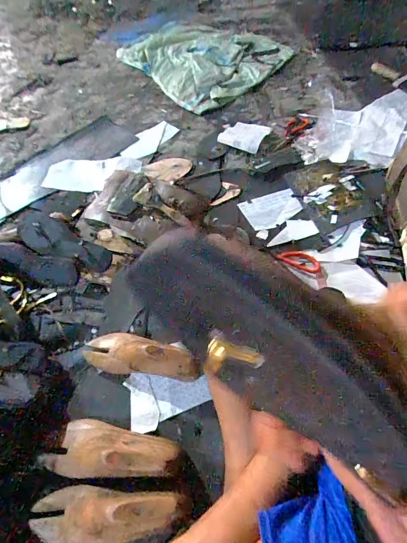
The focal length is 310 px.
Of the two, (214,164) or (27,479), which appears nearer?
(27,479)

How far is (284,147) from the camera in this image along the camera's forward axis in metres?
0.917

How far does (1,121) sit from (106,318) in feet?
3.137

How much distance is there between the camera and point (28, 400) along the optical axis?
549 mm

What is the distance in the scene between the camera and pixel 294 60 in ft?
4.021

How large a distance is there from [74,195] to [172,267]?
40.4cm

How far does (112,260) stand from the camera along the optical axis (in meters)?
0.742

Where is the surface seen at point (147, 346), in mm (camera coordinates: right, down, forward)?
(-98, 132, 545)

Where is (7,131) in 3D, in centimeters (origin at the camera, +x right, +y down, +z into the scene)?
(-70.5, -50.2, 111.9)

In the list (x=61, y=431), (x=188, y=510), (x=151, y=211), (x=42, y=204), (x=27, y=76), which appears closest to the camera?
(x=188, y=510)

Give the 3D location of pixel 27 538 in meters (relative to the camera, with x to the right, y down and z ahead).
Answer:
(-0.260, 0.394, 0.461)

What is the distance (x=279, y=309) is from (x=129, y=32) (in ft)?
8.128

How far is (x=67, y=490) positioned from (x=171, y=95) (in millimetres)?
1233

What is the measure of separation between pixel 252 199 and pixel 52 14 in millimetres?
1795

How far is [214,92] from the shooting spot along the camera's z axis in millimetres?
1118

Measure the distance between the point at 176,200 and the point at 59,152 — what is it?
544mm

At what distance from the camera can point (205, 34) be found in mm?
1399

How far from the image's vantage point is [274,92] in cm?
113.6

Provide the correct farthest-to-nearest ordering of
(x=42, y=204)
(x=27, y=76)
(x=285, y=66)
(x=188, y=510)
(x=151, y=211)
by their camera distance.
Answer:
(x=27, y=76)
(x=285, y=66)
(x=42, y=204)
(x=151, y=211)
(x=188, y=510)

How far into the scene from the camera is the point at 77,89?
4.102 ft

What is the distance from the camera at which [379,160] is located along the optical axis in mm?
883

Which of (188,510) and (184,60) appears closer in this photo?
(188,510)

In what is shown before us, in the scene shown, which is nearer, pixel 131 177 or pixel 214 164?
pixel 131 177
